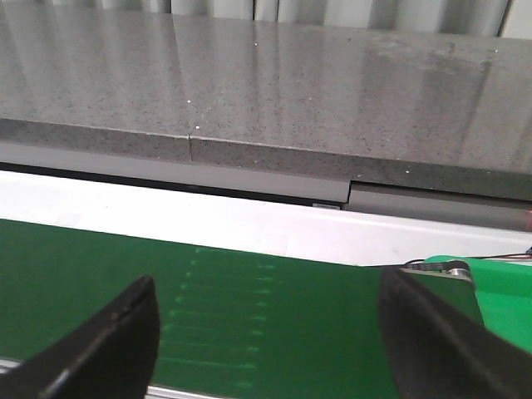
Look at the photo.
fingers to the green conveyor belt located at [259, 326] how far The gap is 23.8 centimetres.
